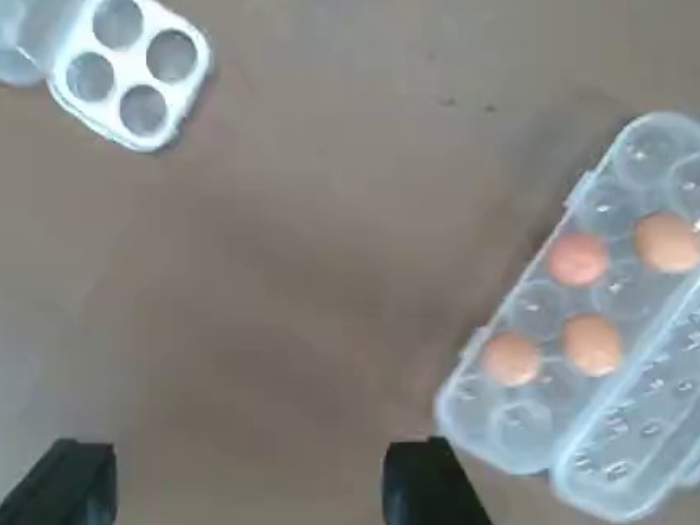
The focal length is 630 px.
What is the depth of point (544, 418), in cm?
53.0
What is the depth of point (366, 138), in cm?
50.3
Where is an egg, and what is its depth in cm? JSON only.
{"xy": [593, 348], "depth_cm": 48.9}
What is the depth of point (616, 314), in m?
0.506
